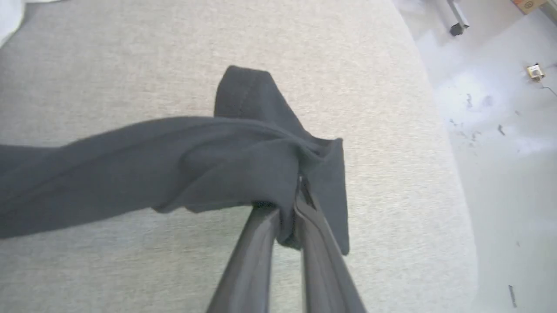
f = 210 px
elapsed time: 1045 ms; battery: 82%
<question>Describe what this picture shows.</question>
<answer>A gripper reaches in from the bottom to a dark grey piece of fabric lying on a pale, speckled table with a rounded edge, with a light floor visible at the upper right.</answer>
<question>Hey, which is nearer the camera, the point at [56, 78] or the tabletop @ [348, 65]?</question>
<answer>The point at [56, 78].</answer>
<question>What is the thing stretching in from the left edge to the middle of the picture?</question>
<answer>It is a strip of dark grey fabric.</answer>
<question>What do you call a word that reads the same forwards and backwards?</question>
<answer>A word that reads the same in both directions is called a palindrome.</answer>
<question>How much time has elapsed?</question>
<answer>1045 ms</answer>
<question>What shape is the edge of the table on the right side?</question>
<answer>Curved and rounded</answer>
